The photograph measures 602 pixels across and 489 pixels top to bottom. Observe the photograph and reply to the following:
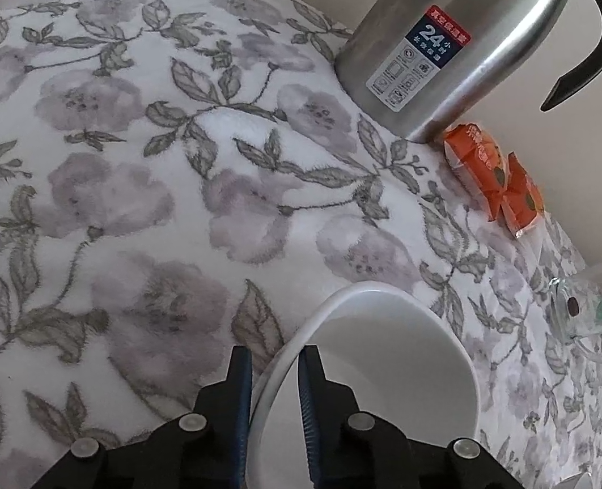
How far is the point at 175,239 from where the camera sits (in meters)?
0.170

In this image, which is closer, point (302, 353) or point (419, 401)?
point (302, 353)

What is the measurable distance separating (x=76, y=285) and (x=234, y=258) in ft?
0.273

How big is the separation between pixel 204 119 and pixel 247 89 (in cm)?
4.9

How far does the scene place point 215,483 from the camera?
0.060 m

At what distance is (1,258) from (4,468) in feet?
0.338

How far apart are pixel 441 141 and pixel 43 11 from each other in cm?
38.6

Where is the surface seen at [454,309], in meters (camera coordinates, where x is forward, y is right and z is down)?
(0.244, 0.118, 0.047)

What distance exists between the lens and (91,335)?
134 millimetres

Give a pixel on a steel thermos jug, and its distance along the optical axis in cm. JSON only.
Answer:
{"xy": [471, 31], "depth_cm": 19.8}

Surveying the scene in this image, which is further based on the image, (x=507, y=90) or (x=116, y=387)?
(x=507, y=90)

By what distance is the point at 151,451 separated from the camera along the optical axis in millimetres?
61

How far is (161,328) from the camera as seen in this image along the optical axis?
15.1 cm

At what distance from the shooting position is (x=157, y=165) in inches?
7.11

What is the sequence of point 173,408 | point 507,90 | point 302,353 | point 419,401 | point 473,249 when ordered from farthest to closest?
point 507,90, point 473,249, point 419,401, point 173,408, point 302,353

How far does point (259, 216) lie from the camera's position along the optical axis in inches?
7.79

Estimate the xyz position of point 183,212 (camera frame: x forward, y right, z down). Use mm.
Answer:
(178, -62, -18)

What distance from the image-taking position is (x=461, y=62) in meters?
0.218
